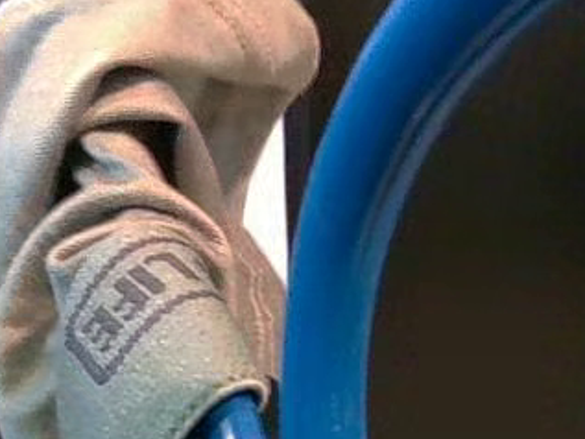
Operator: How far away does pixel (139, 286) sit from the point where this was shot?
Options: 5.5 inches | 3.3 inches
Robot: 3.3 inches
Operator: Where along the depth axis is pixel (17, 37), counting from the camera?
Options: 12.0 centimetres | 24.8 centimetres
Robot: 12.0 centimetres
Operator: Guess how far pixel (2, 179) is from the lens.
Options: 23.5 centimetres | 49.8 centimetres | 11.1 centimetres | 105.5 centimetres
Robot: 11.1 centimetres
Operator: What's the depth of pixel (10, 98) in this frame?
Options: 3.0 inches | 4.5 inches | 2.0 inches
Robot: 4.5 inches
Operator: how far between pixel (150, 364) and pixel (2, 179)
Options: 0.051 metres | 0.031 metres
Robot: 0.051 metres
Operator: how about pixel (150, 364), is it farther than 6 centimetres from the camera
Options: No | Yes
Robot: Yes
